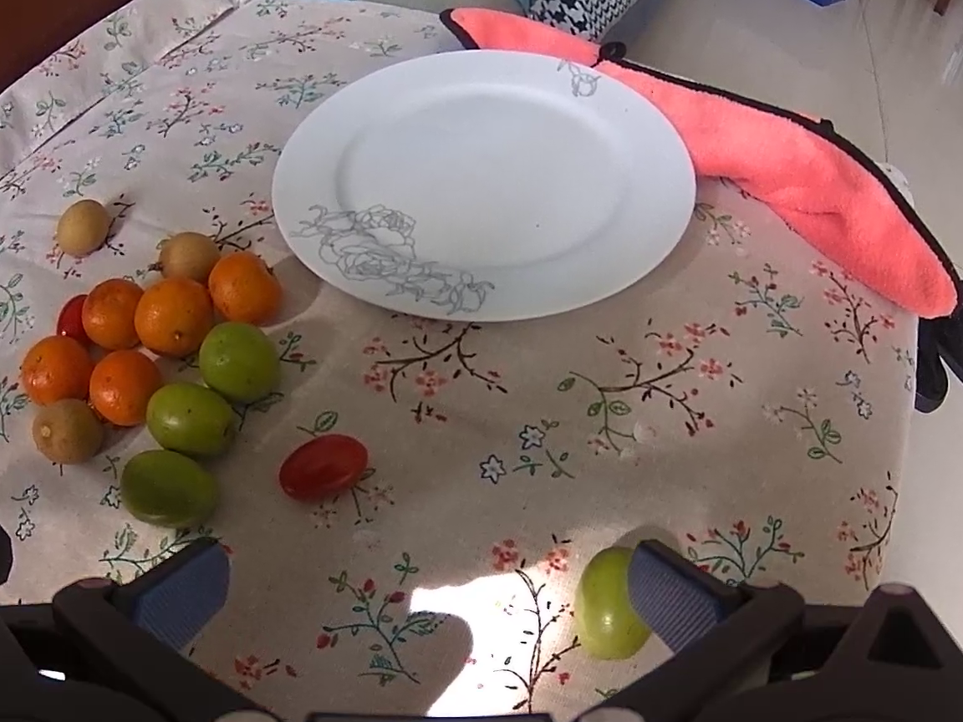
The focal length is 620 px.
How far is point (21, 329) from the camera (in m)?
0.265
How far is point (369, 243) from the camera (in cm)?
26.6
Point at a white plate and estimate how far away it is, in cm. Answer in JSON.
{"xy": [480, 185], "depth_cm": 28.8}
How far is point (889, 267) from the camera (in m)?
0.241
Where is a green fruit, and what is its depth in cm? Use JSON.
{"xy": [610, 630], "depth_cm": 17.4}
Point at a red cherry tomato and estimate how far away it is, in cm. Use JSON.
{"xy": [322, 468], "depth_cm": 20.7}
